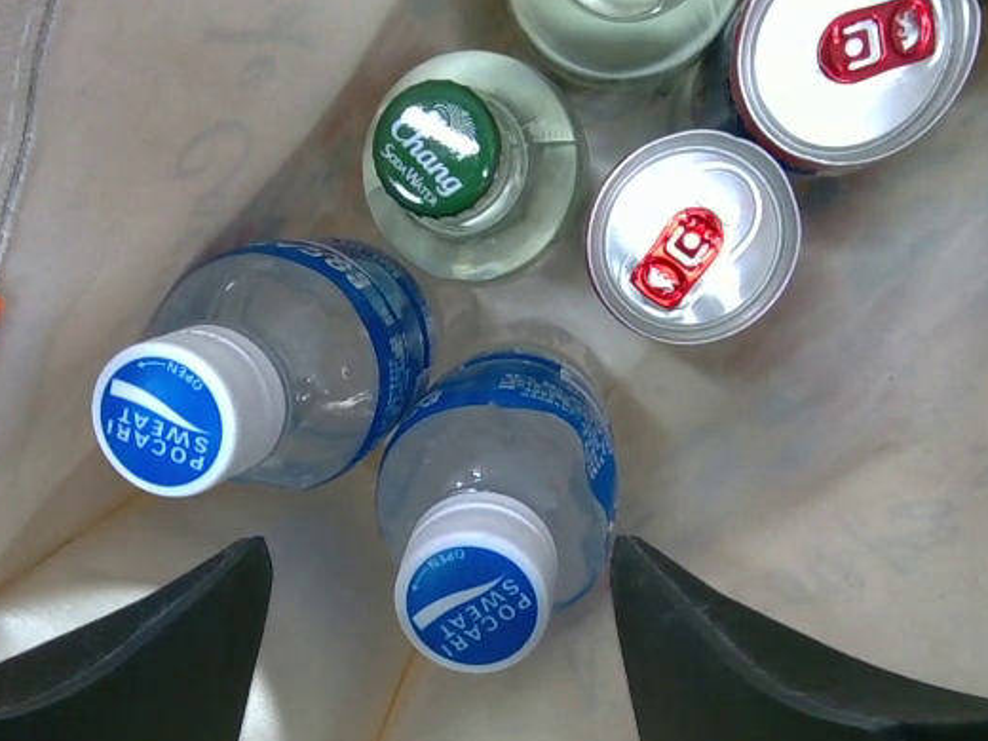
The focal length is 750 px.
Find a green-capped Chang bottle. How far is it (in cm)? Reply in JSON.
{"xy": [445, 151], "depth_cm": 15.3}
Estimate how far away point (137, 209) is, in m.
0.140
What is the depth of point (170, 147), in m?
0.137
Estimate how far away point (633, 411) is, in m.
0.294
